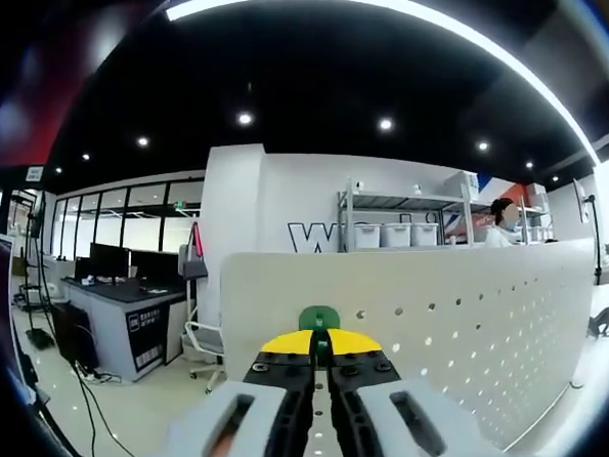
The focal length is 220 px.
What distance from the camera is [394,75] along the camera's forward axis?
1.790 metres

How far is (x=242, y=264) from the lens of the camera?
5.00 inches

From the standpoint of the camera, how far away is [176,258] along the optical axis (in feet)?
9.136

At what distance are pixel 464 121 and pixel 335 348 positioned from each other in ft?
11.301

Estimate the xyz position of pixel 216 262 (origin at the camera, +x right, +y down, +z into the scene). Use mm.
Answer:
(-979, 378, 2243)

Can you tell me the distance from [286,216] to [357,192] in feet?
3.171

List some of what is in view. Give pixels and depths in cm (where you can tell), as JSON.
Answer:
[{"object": "green hook", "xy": [318, 317], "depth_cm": 11.9}, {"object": "person", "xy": [503, 223]}, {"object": "white perforated mounting plate", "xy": [474, 316], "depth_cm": 11.8}, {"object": "office chair", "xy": [203, 336], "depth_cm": 147.6}]

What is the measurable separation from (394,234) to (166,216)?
3394mm

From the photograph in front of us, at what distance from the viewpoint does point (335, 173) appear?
8.980 feet

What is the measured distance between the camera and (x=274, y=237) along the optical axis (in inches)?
101.48

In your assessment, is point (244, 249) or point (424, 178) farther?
point (424, 178)

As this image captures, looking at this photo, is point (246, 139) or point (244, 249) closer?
point (244, 249)

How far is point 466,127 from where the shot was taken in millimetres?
2265

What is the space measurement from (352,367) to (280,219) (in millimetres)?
2575

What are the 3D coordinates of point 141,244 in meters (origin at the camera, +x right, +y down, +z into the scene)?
(-2.871, 0.277, 3.008)

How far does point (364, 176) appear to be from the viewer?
8.966 feet

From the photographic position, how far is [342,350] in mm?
78

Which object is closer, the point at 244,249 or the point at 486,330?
the point at 486,330
